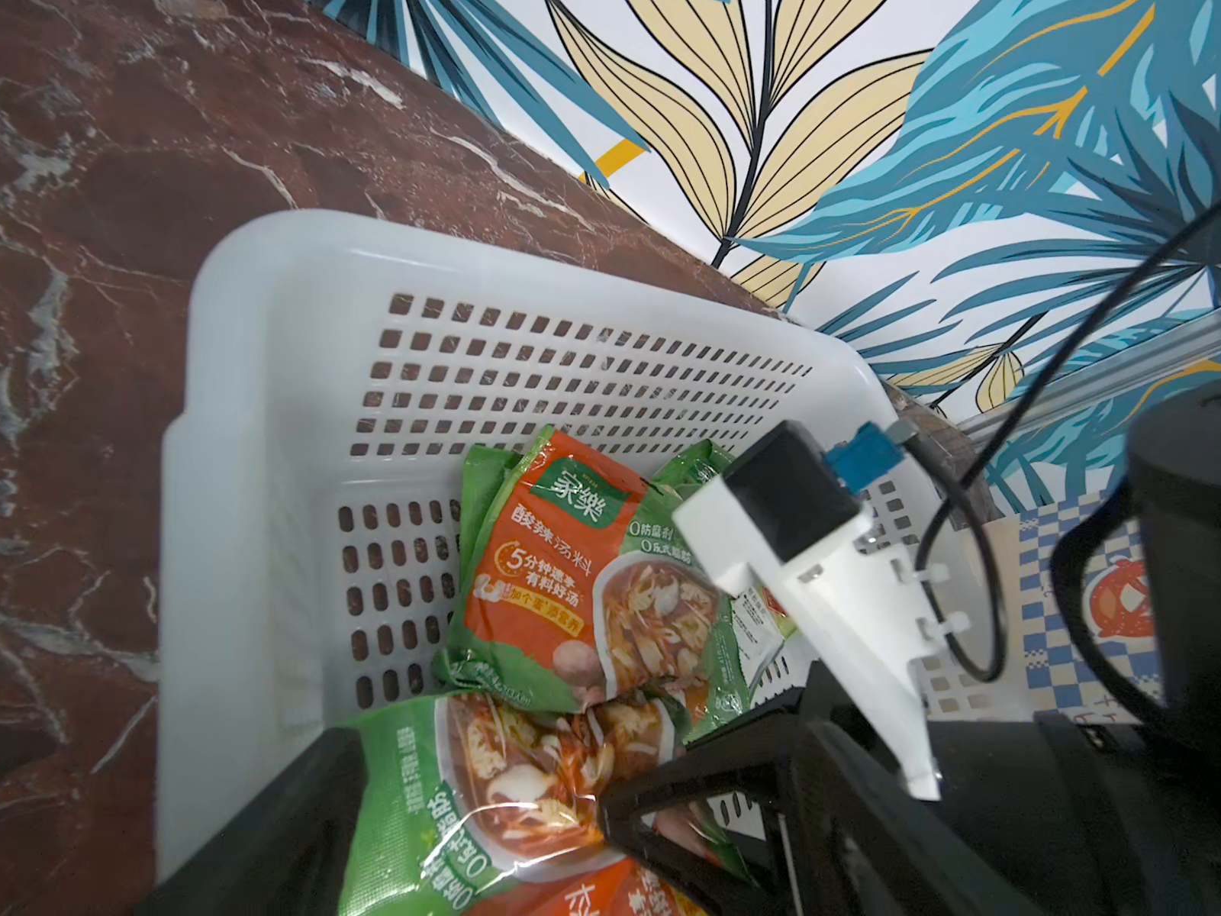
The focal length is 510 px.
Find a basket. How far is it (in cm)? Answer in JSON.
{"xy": [383, 345], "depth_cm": 17.4}
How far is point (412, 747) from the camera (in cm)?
16.8
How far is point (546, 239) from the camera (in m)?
0.36
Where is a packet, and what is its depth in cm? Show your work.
Pixel: (591, 612)
Endpoints: (591, 449), (591, 704)
Span in the image = 704 - 449 = 255 px
Physical span ≈ 10.6 cm
Depth = focal length * physical span / span in the image = 510 * 10.6 / 255 = 21.2 cm
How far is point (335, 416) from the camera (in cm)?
18.7
